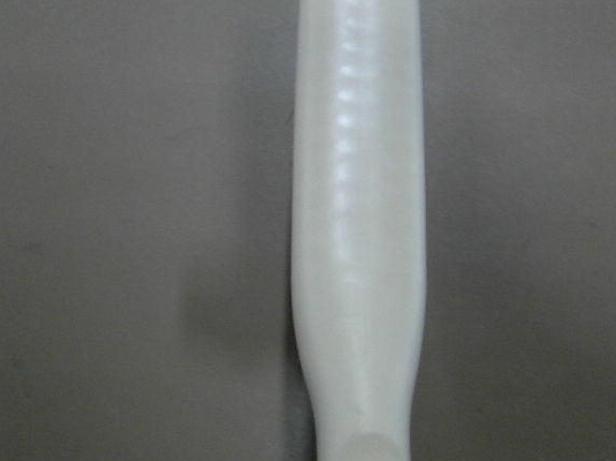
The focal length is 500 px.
Question: Which of the two, the surface at (351, 86) or the surface at (11, 57), is further from the camera?
A) the surface at (351, 86)
B) the surface at (11, 57)
Answer: B)

Question: What's the camera's distance to the surface at (28, 299)?
A) 0.49 m
B) 0.25 m
Answer: B)

Question: farther from camera: the surface at (583, 101) than the surface at (305, 354)?
A) Yes
B) No
Answer: A)

Question: The surface at (277, 445) — depth?
A) 0.11 m
B) 0.23 m
C) 0.06 m
D) 0.48 m
Answer: B)

